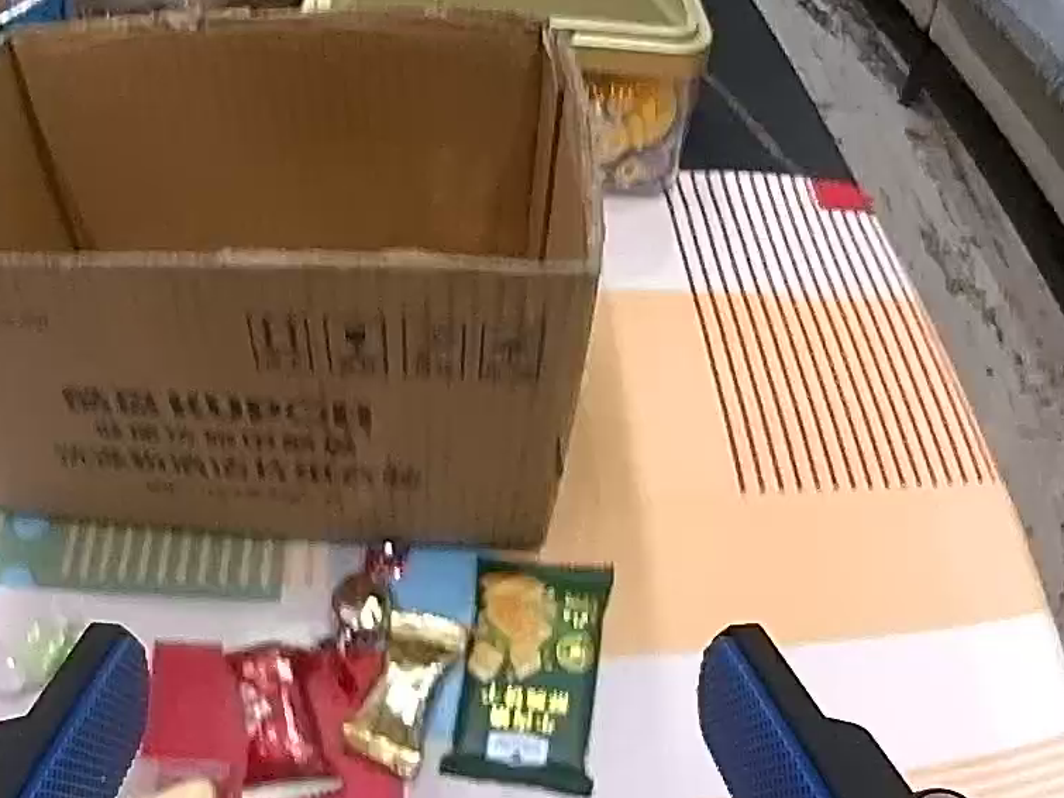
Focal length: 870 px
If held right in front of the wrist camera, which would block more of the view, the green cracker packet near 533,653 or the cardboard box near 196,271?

the cardboard box

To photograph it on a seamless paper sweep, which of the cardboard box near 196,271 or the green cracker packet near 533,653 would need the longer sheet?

the cardboard box

